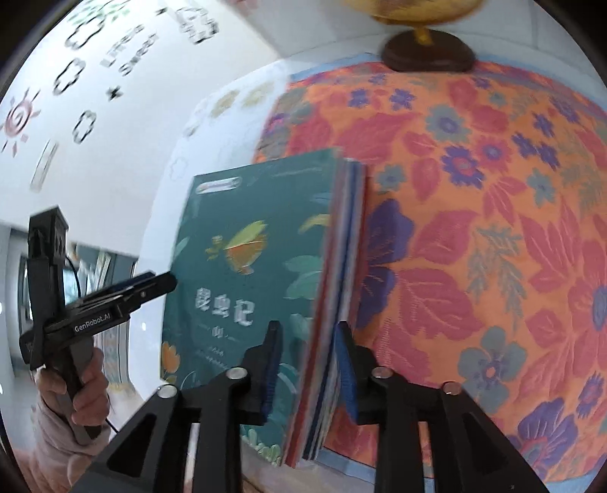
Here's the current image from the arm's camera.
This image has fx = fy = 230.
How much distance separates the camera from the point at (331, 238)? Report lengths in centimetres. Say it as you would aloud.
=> Thirteen centimetres
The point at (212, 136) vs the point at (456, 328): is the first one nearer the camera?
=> No
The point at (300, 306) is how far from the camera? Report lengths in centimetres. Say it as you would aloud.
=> Thirteen centimetres
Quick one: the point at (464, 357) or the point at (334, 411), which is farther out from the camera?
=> The point at (334, 411)
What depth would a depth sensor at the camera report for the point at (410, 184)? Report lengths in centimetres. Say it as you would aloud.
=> Seventeen centimetres
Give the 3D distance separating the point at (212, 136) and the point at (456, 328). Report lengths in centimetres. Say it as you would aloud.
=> Forty-seven centimetres
